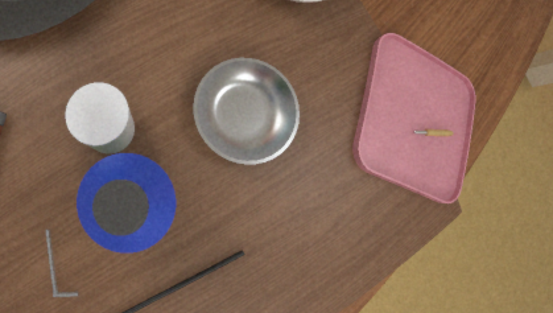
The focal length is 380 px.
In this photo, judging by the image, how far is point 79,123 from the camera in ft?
0.738

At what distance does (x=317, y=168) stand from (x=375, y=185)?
6.8 cm

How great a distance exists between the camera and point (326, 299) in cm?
35.6

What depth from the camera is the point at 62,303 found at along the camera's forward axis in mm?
277

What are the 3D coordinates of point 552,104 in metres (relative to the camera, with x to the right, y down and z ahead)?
(1.615, -0.348, 1.810)

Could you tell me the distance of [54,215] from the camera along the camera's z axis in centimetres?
28.1

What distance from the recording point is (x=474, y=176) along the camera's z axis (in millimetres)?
1539

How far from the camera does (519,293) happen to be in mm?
1648

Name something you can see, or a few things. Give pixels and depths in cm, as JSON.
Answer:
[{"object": "bowl", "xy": [246, 111], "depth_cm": 33.7}, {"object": "bottle", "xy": [126, 202], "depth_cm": 18.3}, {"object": "cylinder", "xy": [100, 118], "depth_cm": 23.0}, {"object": "hex key", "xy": [53, 271], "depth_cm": 27.3}, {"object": "tray", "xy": [411, 106], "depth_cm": 39.7}]

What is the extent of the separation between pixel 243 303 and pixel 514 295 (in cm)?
191.3

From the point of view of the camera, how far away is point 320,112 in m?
0.364

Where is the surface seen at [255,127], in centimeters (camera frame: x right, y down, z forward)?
(-1.9, -2.6, 33.9)

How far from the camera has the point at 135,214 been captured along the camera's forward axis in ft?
0.605
